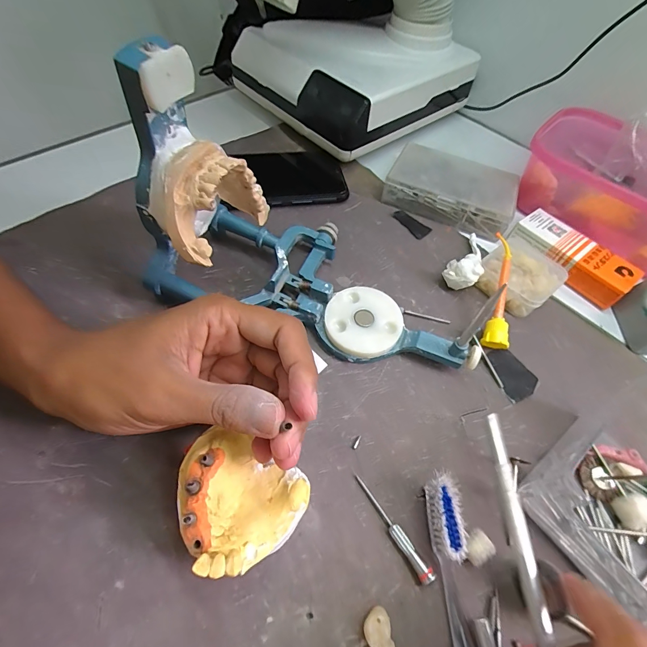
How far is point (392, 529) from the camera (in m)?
0.18
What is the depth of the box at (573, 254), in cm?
29.8
